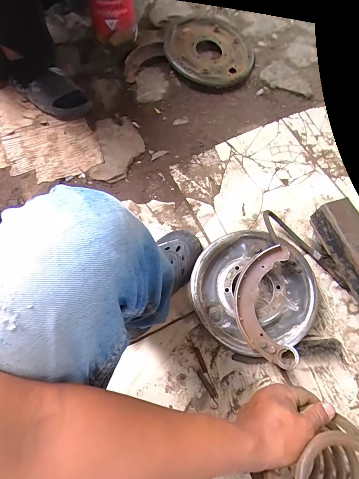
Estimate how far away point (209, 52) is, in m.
0.87
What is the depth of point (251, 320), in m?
0.55
